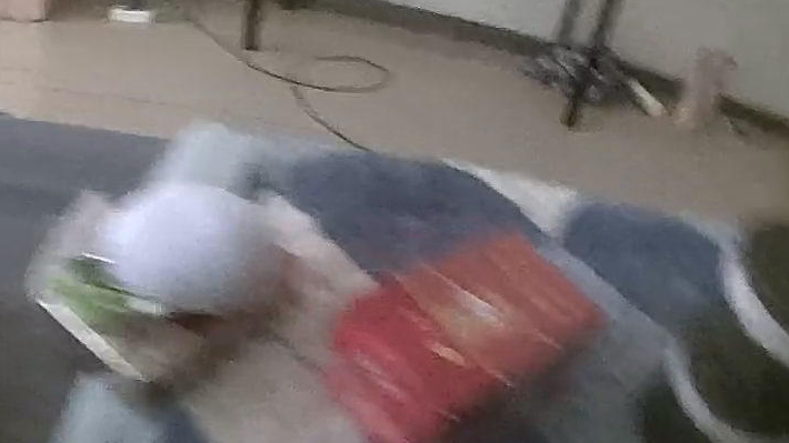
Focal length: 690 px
Guess the length of the red box seen at 430,352.
a) 85 millimeters b) 150 millimeters
Answer: a
What's the camera depth reading for the red box seen at 430,352?
a) 195 millimeters b) 98 millimeters
Answer: a
